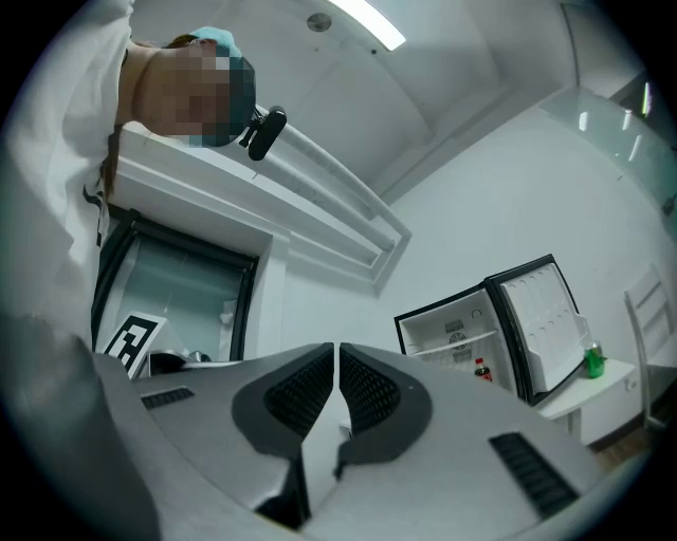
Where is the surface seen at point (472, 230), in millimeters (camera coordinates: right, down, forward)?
(955, -259, 932)

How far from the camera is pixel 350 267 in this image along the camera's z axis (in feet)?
4.614

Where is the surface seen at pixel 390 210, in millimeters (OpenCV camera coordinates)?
(390, -424, 1130)

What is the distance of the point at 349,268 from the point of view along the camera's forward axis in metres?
1.388

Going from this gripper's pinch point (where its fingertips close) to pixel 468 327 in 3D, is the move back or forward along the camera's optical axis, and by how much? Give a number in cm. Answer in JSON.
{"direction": "forward", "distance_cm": 48.3}

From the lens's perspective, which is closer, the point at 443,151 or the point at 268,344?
the point at 268,344

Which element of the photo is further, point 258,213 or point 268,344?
point 258,213

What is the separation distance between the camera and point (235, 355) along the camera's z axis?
706 millimetres

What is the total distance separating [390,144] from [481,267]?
1855 millimetres

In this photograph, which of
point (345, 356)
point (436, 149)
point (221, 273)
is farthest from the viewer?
point (436, 149)

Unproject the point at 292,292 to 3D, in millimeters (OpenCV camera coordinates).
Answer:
(-269, 146, 892)

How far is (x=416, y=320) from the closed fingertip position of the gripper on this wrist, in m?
0.668

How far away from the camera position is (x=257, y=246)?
3.127 feet

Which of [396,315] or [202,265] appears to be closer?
[202,265]

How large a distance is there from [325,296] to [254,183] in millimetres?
853

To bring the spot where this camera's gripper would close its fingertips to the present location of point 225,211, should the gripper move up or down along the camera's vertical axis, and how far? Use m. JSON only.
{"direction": "up", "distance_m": 0.356}

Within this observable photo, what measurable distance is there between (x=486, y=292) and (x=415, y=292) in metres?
0.731

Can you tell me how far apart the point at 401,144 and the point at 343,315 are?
7.211ft

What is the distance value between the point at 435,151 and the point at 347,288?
181.8cm

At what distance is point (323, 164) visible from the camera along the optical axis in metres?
0.784

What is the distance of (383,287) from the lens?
141.6 centimetres

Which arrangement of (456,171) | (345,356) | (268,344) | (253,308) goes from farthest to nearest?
(456,171) → (253,308) → (268,344) → (345,356)

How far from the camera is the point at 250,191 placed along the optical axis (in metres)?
0.872

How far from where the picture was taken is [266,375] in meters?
0.061

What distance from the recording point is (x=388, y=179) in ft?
6.225

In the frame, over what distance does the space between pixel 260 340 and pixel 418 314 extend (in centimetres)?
67.1

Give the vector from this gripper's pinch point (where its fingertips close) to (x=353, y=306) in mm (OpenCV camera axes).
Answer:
(119, 251, 1078)
